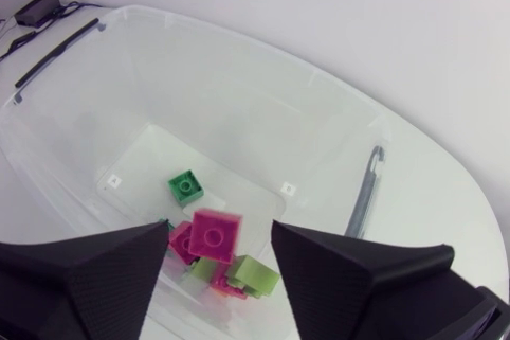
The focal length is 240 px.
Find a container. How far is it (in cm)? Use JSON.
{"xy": [167, 97], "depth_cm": 27.7}
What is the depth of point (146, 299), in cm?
8.4
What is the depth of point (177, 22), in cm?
18.9
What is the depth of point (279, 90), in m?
0.188
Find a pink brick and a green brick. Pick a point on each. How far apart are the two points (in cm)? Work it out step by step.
Pink brick: at (215, 224), depth ≈ 16.0 cm
Green brick: at (186, 189), depth ≈ 29.0 cm
Offset in the image plane ≈ 4.0 cm
Depth offset = 29.0 − 16.0 = 13.0 cm
Total distance = √(offset in the image plane² + depth offset²) = √(4.0² + 13.0²) = 13.6 cm
